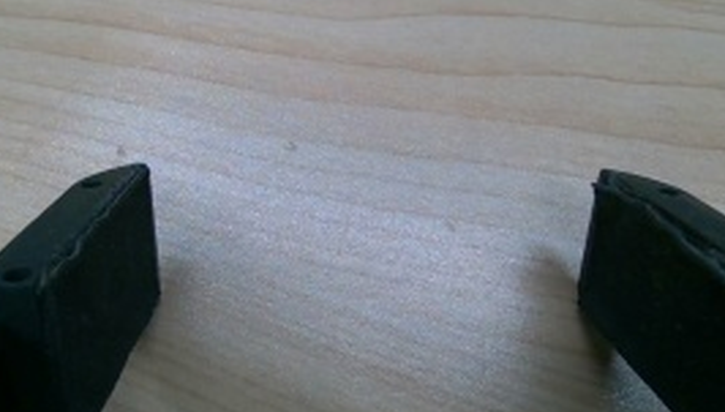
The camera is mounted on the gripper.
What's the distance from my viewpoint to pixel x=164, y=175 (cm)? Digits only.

11

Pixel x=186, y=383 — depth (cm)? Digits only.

10

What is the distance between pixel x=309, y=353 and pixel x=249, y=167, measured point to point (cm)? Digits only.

4

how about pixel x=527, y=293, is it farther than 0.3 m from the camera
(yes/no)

No.

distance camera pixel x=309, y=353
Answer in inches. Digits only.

4

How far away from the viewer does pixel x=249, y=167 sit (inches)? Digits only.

5

